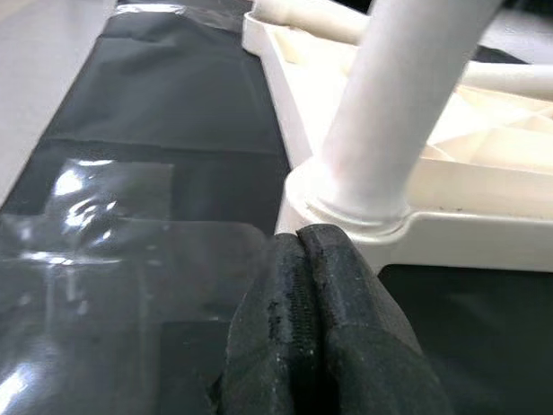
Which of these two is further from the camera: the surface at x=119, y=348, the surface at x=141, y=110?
surface at x=141, y=110
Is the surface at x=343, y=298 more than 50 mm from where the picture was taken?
Yes.
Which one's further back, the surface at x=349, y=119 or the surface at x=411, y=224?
surface at x=411, y=224
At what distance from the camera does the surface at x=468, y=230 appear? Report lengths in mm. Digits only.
183
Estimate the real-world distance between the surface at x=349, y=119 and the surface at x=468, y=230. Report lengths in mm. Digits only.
95
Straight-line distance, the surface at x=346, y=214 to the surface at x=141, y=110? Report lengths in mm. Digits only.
200
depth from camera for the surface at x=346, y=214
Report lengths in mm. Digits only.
153
